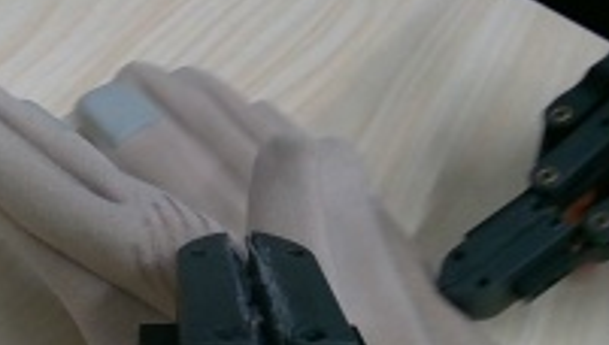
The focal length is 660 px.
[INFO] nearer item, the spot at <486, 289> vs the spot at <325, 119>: spot at <486, 289>
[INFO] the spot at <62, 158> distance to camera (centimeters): 16.3
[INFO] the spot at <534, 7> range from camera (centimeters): 41.3
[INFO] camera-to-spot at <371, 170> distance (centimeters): 26.7
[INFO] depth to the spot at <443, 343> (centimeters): 20.3
